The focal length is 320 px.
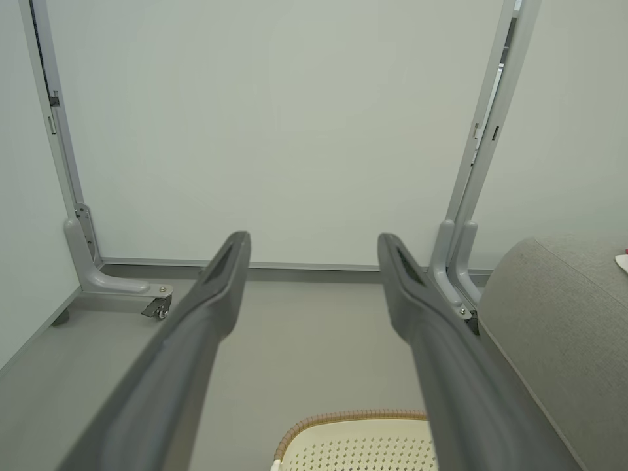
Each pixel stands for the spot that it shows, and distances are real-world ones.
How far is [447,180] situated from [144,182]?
0.767 m

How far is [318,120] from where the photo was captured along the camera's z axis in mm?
737

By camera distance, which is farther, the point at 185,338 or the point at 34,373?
the point at 34,373

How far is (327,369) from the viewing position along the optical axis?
2.308ft

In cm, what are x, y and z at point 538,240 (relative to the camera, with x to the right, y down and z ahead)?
(43.6, 0.9, 62.5)

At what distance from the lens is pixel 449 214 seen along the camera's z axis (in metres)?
0.888

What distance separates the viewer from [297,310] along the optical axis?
0.858 meters

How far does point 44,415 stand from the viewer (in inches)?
21.85

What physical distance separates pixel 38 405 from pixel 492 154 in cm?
113.4

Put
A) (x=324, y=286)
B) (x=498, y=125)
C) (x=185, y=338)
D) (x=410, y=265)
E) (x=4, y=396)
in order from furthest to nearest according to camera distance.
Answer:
(x=324, y=286) → (x=498, y=125) → (x=4, y=396) → (x=410, y=265) → (x=185, y=338)

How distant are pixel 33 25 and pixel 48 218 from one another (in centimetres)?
38.4

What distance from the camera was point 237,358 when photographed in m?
0.707

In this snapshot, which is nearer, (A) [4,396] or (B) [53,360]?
(A) [4,396]

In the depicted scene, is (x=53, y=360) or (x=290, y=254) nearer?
(x=53, y=360)

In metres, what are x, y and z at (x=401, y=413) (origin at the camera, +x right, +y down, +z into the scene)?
(0.127, 0.255, 0.465)

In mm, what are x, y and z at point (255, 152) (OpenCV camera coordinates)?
(-139, -199, 755)

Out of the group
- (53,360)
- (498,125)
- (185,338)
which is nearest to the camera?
(185,338)

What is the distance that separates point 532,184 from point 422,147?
13.45 inches

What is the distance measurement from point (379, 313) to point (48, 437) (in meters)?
0.736

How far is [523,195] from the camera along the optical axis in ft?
2.878

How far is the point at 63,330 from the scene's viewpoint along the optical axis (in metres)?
0.723

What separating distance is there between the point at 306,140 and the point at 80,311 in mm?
705

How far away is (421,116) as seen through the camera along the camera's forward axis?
2.481 ft
